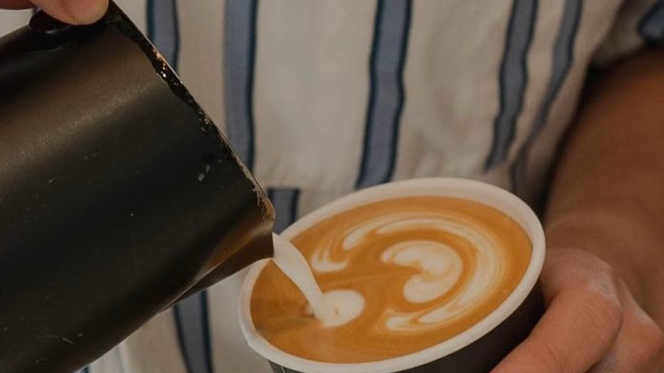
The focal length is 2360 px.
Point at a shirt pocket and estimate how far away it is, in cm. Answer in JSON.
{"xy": [396, 3], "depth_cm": 79.4}
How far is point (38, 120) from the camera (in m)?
0.64
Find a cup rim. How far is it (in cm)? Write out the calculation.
Position in the image: (438, 348)
Opposite edges: (250, 346), (536, 217)
Apparent size = √((536 − 250)² + (346 − 217)²) = 314 px
True size ≈ 9.6 cm
Distance = focal length × true size ÷ apparent size = 2360 × 9.6 ÷ 314 = 72.2 cm
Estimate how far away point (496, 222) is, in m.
0.75
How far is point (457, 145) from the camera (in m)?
0.84
